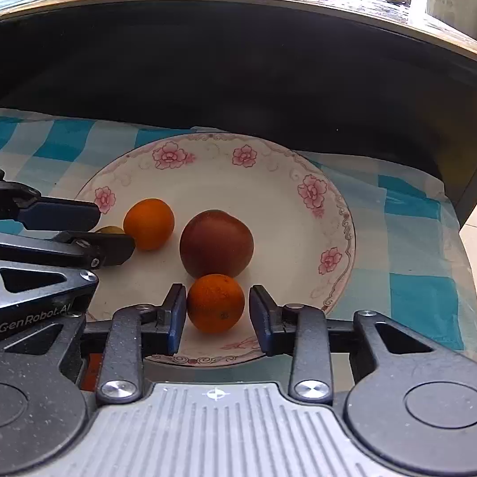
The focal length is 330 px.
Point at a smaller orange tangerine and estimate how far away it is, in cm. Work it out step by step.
Position in the image: (215, 302)
Edge pixels: (216, 273), (216, 333)
Apparent span = 333 − 273 = 60 px
Actual span ≈ 3.0 cm
Depth = focal length × actual span ÷ apparent span = 330 × 3.0 ÷ 60 = 16.5 cm
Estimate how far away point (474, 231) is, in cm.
59.7
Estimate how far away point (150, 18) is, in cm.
22.6
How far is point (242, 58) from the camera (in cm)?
23.6
